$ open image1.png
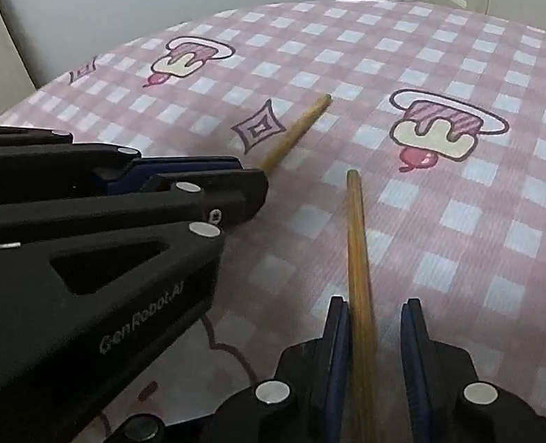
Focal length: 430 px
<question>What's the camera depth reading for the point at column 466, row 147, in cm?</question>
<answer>Roughly 15.9 centimetres.</answer>
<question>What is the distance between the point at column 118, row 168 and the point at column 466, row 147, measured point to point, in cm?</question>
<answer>Roughly 13.1 centimetres.</answer>
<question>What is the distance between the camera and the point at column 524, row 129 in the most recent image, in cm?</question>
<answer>Roughly 16.0 centimetres.</answer>
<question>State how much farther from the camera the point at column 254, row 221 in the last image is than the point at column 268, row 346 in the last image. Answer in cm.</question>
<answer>Roughly 2.9 centimetres.</answer>
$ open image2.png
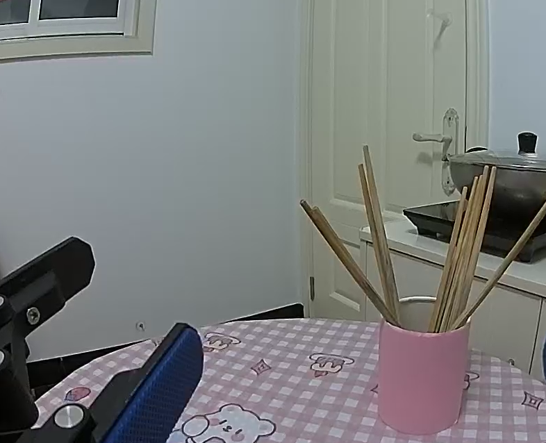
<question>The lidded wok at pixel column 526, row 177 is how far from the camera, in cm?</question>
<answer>Roughly 60.7 centimetres.</answer>
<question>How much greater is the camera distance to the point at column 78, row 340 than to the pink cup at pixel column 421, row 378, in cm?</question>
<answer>Roughly 129.5 centimetres.</answer>
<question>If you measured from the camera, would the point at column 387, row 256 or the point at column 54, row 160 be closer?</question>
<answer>The point at column 387, row 256.</answer>
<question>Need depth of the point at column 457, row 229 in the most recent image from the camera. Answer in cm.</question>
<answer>Roughly 38.8 centimetres.</answer>
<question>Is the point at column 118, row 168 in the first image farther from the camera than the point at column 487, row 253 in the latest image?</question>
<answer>No.</answer>
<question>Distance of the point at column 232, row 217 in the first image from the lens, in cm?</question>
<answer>Roughly 13.5 centimetres.</answer>
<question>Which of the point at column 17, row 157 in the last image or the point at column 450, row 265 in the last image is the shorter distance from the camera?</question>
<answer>The point at column 450, row 265 in the last image.</answer>
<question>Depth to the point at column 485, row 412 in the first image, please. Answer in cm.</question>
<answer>Roughly 6.7 centimetres.</answer>
